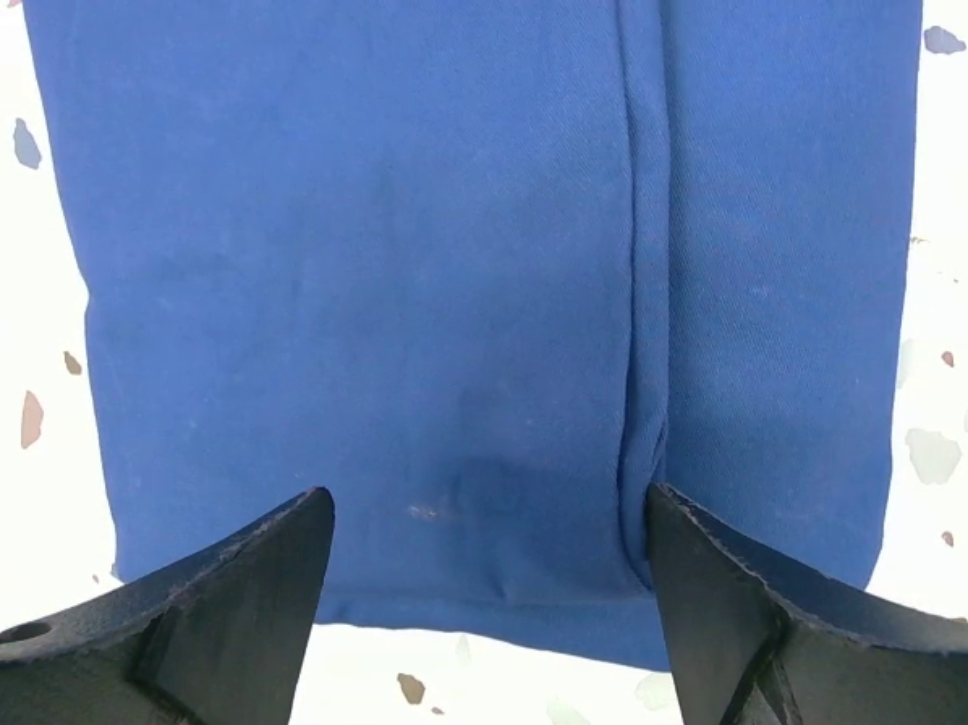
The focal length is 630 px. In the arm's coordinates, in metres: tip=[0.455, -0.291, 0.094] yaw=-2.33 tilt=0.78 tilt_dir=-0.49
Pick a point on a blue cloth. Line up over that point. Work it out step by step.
Blue cloth: pixel (478, 267)
Where the gripper would land: (513, 476)
Gap right in the picture ≈ -0.010 m
Gap up in the picture ≈ 0.055 m
Picture right, in the arm's axes = (cos(yaw), sin(yaw)) = (cos(-2.33), sin(-2.33)) = (-0.688, -0.725)
Picture up, in the arm's axes = (-sin(yaw), cos(yaw)) = (0.725, -0.688)
Move = gap right × picture right + gap up × picture up = -0.010 × (-0.688, -0.725) + 0.055 × (0.725, -0.688) = (0.047, -0.031) m
Goal = tip + move = (0.455, -0.291) + (0.047, -0.031) = (0.502, -0.322) m
Length of the move = √(0.047² + (-0.031)²) = 0.056 m
Already lined up (within 0.02 m)? 0.056 ≥ 0.02, so no
